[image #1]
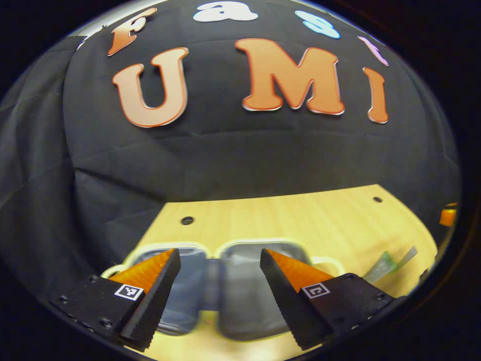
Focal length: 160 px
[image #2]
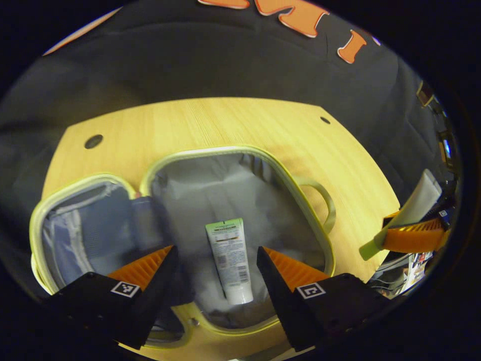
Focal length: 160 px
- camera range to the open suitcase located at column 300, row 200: 249mm
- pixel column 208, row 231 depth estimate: 235mm
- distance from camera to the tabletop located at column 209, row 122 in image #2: 401mm
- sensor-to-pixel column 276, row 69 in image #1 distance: 402mm
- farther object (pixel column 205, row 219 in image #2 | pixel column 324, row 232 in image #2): Pixel column 205, row 219 in image #2
